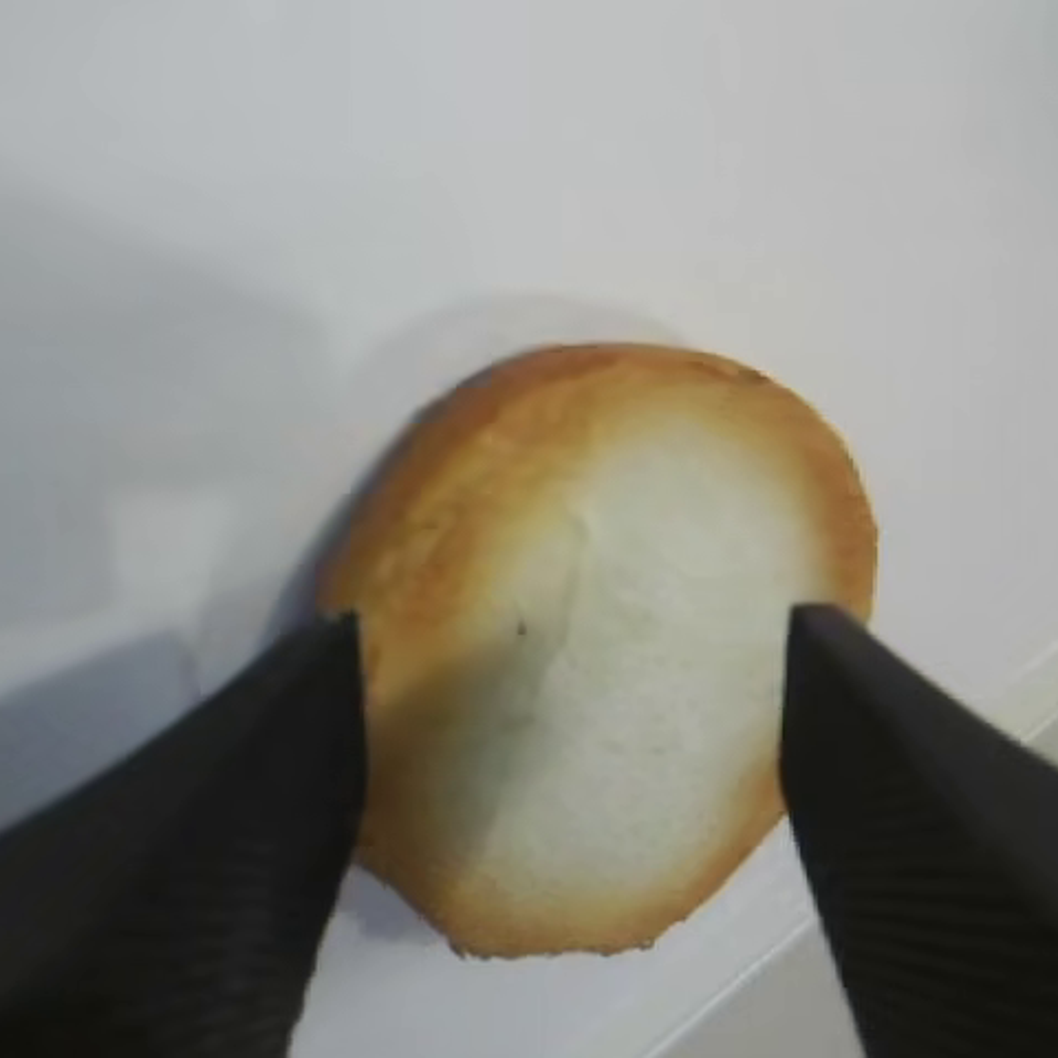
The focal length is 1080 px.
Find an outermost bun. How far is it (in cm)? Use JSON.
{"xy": [578, 552], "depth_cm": 15.0}
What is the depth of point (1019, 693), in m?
0.254
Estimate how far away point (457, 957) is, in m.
0.189
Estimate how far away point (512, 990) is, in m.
0.198
